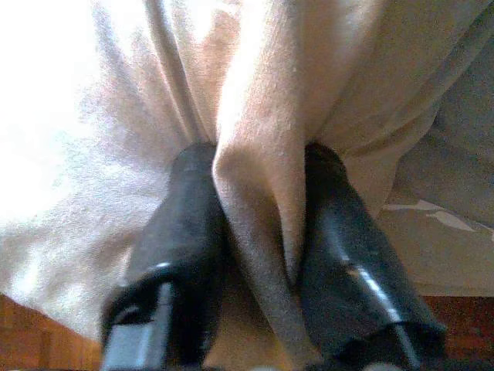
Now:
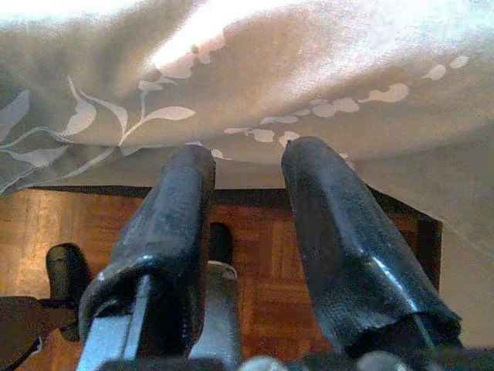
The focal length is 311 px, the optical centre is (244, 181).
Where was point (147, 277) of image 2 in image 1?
on the gripper
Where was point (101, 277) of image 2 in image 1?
on the gripper
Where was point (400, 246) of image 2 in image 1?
on the gripper
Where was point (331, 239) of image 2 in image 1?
on the gripper
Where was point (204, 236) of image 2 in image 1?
on the gripper
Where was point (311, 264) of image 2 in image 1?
on the gripper
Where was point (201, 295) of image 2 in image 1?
on the gripper
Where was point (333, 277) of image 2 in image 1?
on the gripper
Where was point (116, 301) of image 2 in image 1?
on the gripper
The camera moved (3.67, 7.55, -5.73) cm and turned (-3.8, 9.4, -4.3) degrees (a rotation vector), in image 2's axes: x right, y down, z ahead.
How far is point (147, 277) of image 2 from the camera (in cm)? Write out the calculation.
Same point in image 1: it moves with the camera, so can't triangulate
Depth by eye ~ 5.7 cm
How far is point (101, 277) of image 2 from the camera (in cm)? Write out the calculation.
Same point in image 1: it moves with the camera, so can't triangulate
Depth by eye ~ 5.8 cm
